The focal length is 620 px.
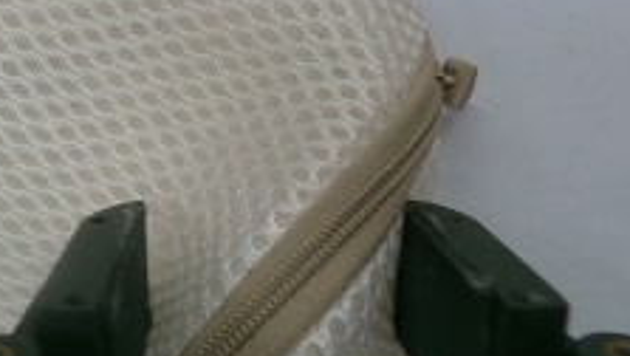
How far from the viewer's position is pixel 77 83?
4.81 inches

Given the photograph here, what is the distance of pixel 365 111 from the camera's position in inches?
4.07

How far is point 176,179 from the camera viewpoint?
0.12 metres

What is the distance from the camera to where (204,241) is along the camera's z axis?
0.330 ft

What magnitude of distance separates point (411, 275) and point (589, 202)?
0.205 feet

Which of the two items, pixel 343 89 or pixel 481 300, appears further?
pixel 343 89

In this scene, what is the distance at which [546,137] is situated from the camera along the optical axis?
146 mm

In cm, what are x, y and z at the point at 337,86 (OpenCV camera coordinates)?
(0.3, -1.5, 10.6)

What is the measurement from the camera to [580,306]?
126 millimetres

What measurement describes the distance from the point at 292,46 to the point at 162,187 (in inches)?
1.40

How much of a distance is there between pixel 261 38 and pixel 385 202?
0.130 ft

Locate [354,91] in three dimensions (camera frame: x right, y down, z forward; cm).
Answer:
(0.6, -1.4, 10.5)

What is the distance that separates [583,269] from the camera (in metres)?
0.13

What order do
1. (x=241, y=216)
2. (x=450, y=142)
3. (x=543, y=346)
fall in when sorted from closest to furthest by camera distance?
(x=543, y=346) < (x=241, y=216) < (x=450, y=142)

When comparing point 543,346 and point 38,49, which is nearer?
point 543,346

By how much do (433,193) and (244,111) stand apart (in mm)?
42

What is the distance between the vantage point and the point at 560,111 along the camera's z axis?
149 millimetres

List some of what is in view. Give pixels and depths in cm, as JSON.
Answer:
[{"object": "tan zipper", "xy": [306, 283], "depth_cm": 9.0}]
